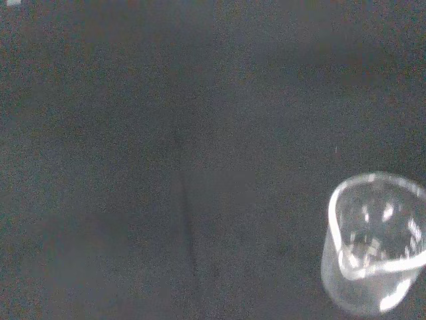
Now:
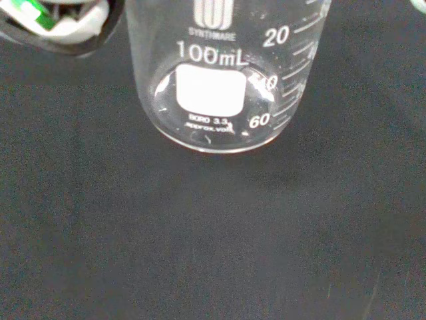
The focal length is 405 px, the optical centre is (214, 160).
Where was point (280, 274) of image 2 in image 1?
out of view
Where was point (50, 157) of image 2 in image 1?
[170, 255]
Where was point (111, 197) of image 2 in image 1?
[226, 295]
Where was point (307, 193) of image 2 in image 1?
hidden
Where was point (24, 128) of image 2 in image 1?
[144, 223]
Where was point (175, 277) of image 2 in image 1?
out of view
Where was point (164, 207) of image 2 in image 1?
[273, 306]
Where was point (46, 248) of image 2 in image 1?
out of view
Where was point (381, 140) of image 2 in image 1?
out of view
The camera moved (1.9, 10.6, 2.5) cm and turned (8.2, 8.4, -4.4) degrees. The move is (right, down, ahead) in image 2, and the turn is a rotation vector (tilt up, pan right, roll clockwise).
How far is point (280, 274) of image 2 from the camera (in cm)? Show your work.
Same point in image 1: out of view, so can't triangulate
Depth ~ 20.0 cm
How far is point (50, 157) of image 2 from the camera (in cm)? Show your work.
Same point in image 1: (170, 255)
Lens distortion: small
Without the rotation = (170, 255) rotated by (-8.2, -8.4, 4.4) degrees = (95, 316)
Shift in y = 316 - 157 = 159 px
Pixels from centre = 316 - 160 = 156 px
Depth = (focal length * move down - pixels from centre * move ahead) / shift = (405 * 10.6 - 156 * 2.5) / 159 = (4293 - 390) / 159 = 3903 / 159 = 24.5 cm
